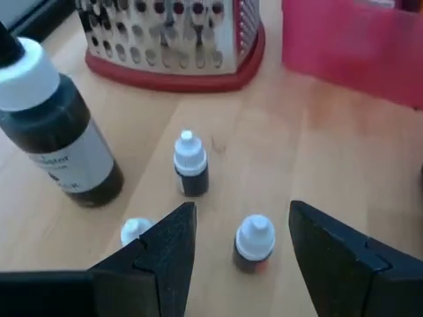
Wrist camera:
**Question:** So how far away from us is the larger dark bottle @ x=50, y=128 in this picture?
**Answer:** 4.6in

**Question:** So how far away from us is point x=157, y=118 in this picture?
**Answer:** 8.4in

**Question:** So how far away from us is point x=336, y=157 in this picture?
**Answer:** 7.3in

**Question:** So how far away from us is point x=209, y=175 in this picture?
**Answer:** 7.2in

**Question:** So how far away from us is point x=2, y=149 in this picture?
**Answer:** 8.0in

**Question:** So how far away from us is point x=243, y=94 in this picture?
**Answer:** 8.8in

